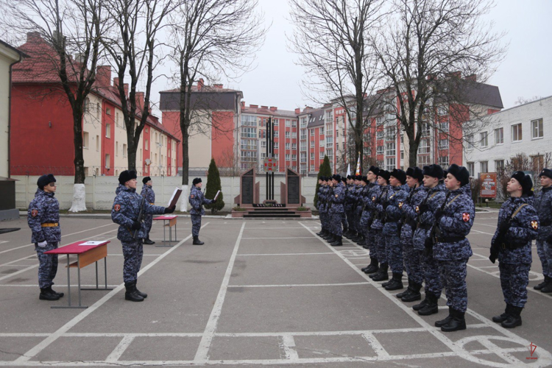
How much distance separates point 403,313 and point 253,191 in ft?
63.3

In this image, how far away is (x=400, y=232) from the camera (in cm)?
680

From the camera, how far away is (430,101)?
2281cm

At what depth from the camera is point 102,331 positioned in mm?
4965

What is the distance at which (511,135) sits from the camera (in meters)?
34.0

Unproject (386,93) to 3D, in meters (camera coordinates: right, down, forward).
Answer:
(6.34, -5.20, 22.67)

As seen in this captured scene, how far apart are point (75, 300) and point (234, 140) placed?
55959mm

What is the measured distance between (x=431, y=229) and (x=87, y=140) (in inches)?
1214

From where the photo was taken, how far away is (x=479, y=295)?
6.57m

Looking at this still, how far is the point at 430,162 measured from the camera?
163 feet

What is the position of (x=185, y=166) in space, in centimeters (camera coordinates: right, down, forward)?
(-558, -107, 2453)

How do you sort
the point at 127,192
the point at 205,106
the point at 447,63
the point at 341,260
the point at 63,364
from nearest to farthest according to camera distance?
the point at 63,364
the point at 127,192
the point at 341,260
the point at 447,63
the point at 205,106

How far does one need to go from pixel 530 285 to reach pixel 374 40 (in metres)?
17.2

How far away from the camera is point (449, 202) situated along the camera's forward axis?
4.96m

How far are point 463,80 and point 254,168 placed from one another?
12468 mm

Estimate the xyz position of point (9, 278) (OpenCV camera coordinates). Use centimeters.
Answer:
(-534, 189, 793)

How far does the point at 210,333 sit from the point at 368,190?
639 cm

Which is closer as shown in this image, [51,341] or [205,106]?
[51,341]

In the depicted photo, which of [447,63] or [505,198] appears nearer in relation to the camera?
[447,63]

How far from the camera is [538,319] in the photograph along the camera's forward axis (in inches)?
211

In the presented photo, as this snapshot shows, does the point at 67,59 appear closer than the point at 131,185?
No

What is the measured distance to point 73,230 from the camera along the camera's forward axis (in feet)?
53.0

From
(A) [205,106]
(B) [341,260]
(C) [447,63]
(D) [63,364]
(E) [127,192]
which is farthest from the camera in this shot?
(A) [205,106]
